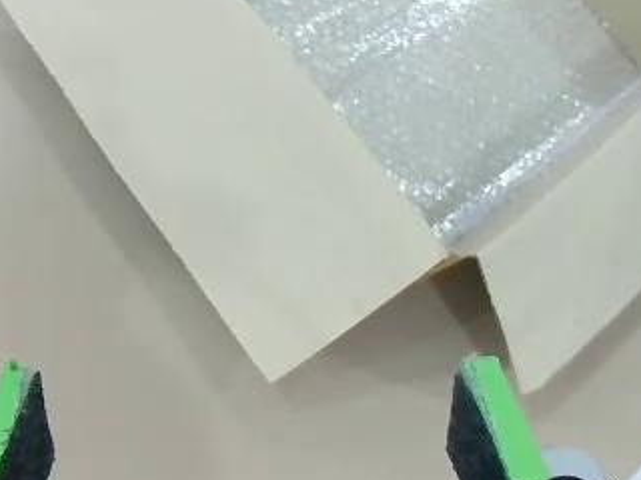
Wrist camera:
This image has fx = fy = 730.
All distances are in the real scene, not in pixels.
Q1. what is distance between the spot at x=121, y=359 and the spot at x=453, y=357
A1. Estimated: 210 millimetres.

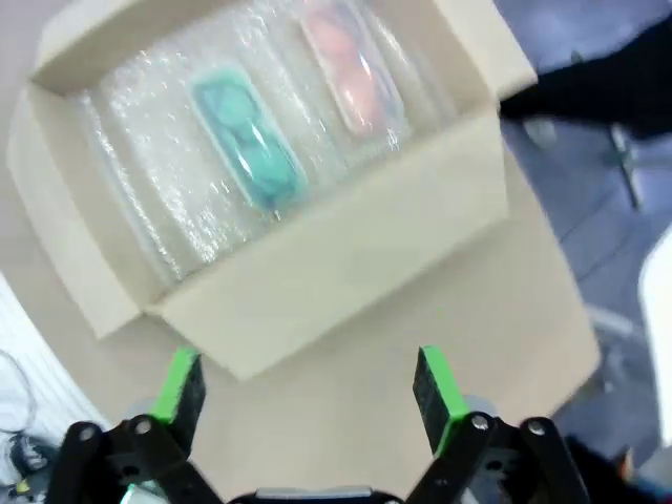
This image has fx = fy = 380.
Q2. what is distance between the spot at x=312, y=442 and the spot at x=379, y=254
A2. Estimated: 252 millimetres.

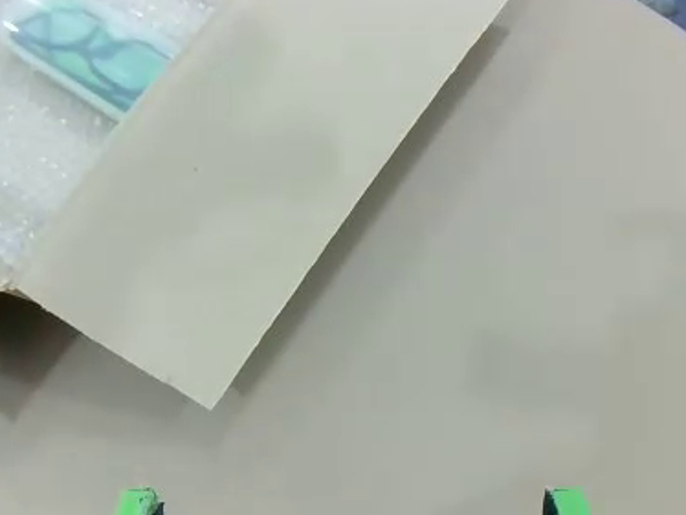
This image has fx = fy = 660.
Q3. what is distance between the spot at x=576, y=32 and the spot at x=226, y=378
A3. Estimated: 336 millimetres.

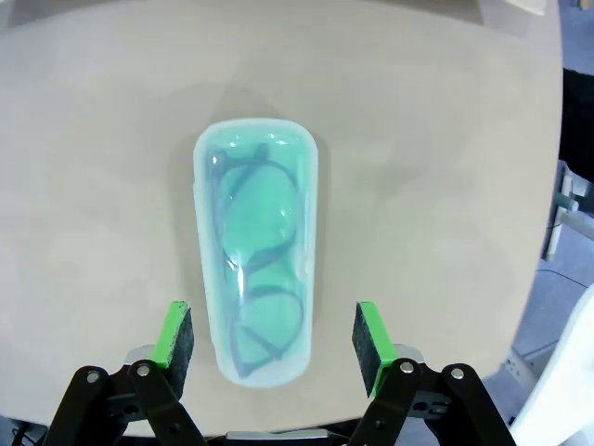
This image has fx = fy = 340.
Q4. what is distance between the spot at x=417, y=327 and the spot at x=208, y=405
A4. Estimated: 183 millimetres.

